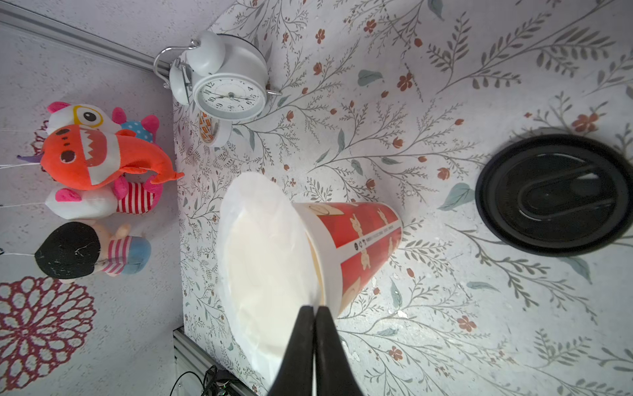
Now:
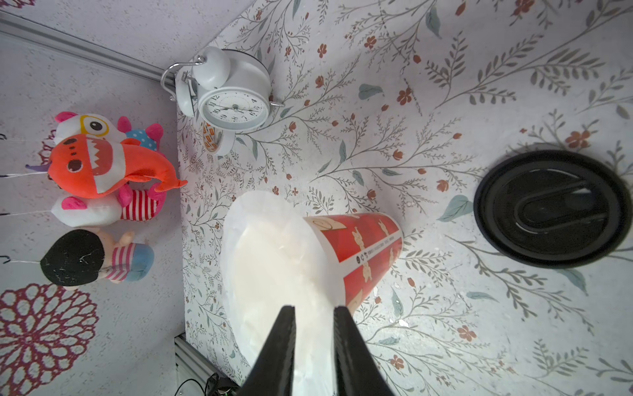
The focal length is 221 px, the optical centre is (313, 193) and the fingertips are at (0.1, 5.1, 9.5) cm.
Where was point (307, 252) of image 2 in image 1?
[300, 240]
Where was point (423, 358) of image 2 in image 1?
[422, 349]
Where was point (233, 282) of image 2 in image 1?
[227, 270]
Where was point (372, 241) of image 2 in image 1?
[370, 229]
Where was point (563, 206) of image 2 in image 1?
[568, 192]
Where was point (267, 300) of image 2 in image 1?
[263, 289]
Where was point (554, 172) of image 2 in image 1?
[560, 157]
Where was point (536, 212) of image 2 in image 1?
[540, 199]
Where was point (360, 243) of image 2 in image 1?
[358, 230]
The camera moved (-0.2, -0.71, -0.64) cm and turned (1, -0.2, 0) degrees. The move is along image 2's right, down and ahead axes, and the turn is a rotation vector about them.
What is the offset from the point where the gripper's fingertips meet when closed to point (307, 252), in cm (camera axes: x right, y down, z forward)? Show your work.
In image 1: (300, 240)
Lens distortion: small, but non-square pixels can throw off triangulation
Depth by eye ≈ 11.8 cm
Right of the camera ≈ -0.3 cm
Down from the camera ≈ 2.9 cm
From the fingertips = (right, down, depth) − fingertips = (-0.3, 2.9, 11.8) − (0.1, 5.1, 9.5) = (-0.4, -2.2, 2.3) cm
If I closed now, would that point be between the fingertips? no
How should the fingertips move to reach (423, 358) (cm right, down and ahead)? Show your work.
In image 1: (422, 349)
Lens distortion: small
Corrected for the turn = (422, 349) rotated by (-1, 0.2, 0) degrees = (424, 355)
Shift in y = 355 − 358 = -3 px, too small to triangulate
Depth by eye ≈ 24.5 cm
Right of the camera ≈ 12.2 cm
Down from the camera ≈ 17.0 cm
From the fingertips = (right, down, depth) − fingertips = (12.2, 17.0, 24.5) − (0.1, 5.1, 9.5) = (12.1, 11.9, 15.0) cm
If I closed now, would that point be between the fingertips? no
